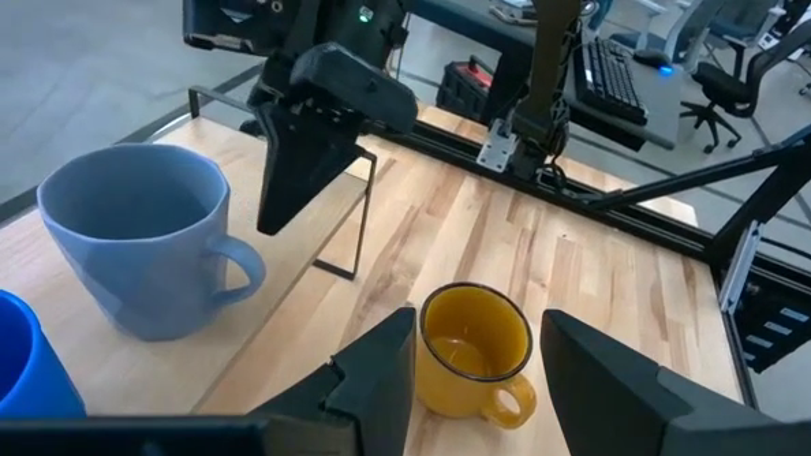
[request] What's the distance between the gripper's fingertips and the grey-blue mug near column 134, row 200?
A) 0.121 meters
B) 0.253 meters
[reply] B) 0.253 meters
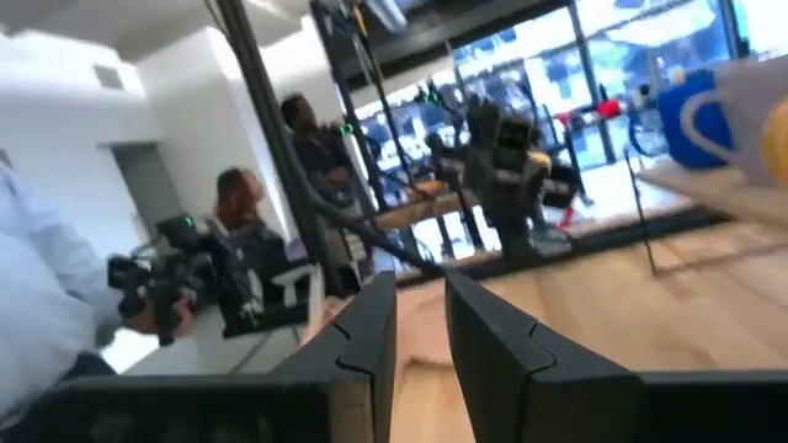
[request] What's the distance between the gripper's fingertips and the handle near column 723, row 151?
A) 0.776 meters
B) 0.229 meters
C) 0.422 meters
[reply] C) 0.422 meters
